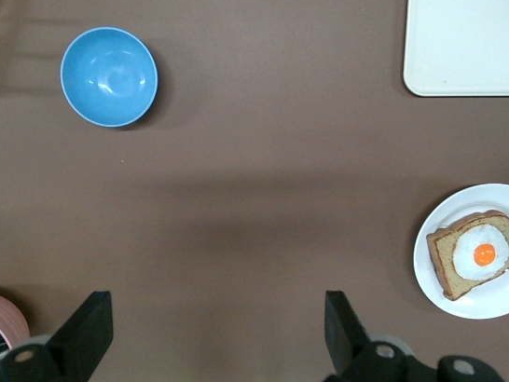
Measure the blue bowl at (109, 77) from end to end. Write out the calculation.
Physical span ≈ 13.5 cm
Edge pixels: (73, 41), (145, 113)
Span in the image = √((145 − 73)² + (113 − 41)²) = 102 px
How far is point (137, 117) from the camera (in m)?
0.515
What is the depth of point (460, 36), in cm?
53.0
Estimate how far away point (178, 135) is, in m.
0.562
